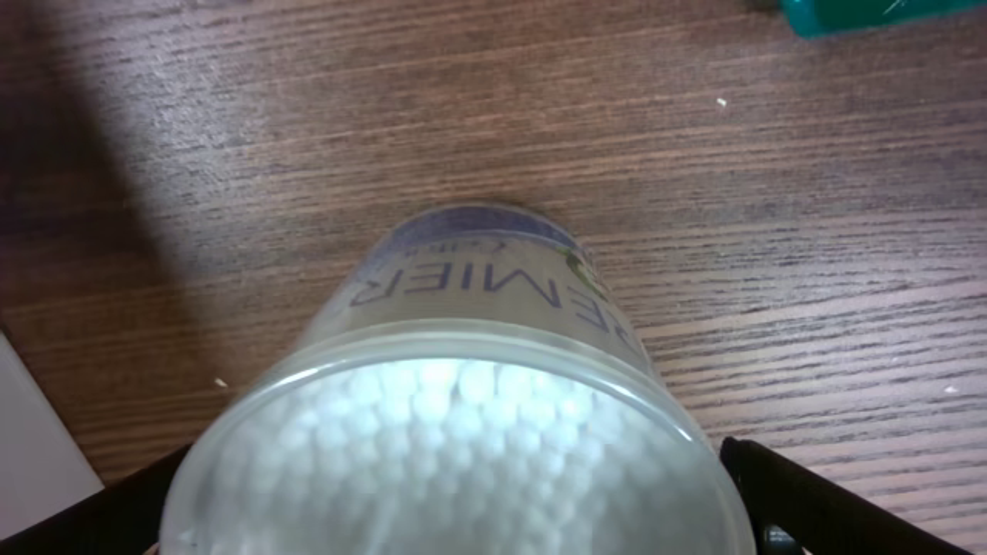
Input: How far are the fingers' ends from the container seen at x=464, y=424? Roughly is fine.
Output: about 4 centimeters
